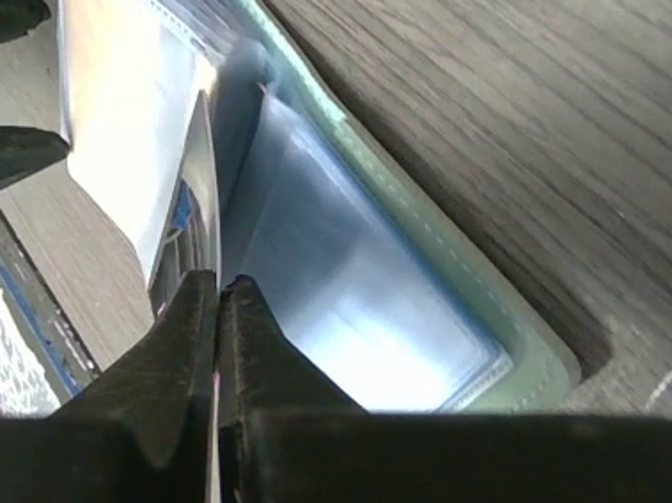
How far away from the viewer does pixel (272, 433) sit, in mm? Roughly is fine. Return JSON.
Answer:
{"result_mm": 36}
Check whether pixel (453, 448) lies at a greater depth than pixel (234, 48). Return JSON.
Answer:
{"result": false}
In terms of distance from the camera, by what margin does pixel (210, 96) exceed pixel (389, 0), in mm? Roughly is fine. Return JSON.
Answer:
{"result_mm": 23}
